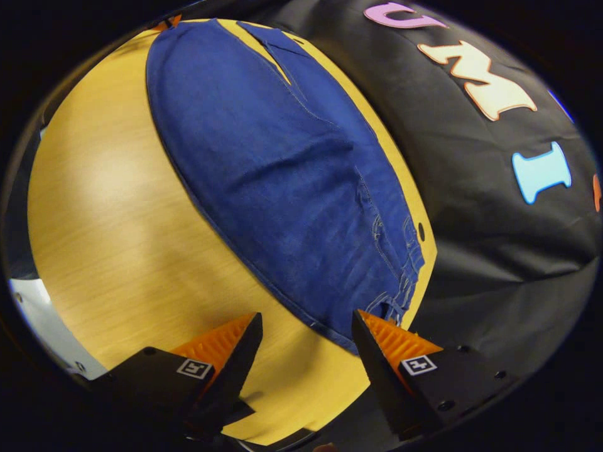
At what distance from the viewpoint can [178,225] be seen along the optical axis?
0.403ft

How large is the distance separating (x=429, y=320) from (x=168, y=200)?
35.02 inches

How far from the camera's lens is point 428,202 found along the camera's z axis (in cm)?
57.0

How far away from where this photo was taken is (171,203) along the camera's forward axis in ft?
0.401

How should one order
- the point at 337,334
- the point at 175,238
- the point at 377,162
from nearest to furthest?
the point at 175,238 < the point at 337,334 < the point at 377,162

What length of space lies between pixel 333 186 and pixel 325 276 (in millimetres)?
121

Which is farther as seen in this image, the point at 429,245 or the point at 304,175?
the point at 429,245

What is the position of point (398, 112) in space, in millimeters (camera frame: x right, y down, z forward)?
(303, -410, 485)

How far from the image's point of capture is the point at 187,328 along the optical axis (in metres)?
0.105

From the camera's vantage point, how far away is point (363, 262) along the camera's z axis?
0.793 ft

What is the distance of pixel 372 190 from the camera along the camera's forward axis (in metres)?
0.304

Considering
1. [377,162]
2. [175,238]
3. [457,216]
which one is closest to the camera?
[175,238]

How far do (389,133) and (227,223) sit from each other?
61.4cm

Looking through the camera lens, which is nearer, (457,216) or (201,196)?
(201,196)

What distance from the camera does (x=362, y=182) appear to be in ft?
0.926

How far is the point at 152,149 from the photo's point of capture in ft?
0.380

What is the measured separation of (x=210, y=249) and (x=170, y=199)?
52 mm

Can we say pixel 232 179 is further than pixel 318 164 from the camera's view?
No

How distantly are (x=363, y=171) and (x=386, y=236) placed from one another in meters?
0.125

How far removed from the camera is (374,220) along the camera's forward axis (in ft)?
0.918

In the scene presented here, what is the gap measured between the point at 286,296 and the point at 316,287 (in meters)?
0.035

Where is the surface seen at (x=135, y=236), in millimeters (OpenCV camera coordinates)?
(-111, 7, 100)

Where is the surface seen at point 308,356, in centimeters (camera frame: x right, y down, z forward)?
(0.7, 14.6, 15.9)
